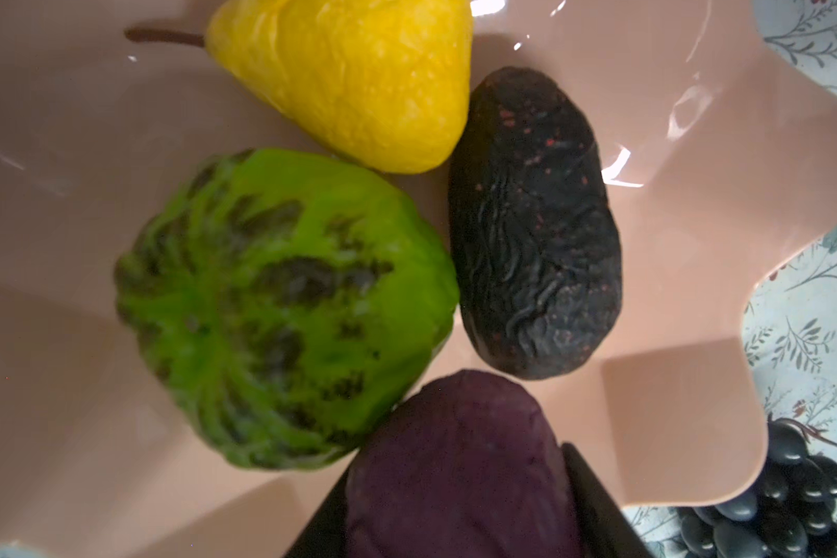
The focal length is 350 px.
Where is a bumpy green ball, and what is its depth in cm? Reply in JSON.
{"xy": [285, 281], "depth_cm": 6.0}
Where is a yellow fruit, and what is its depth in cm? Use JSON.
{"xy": [345, 36], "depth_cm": 6.9}
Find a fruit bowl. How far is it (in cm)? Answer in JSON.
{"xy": [733, 151], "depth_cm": 11.6}
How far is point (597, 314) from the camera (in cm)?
10.0
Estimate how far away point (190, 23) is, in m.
0.09
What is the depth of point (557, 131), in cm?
9.4
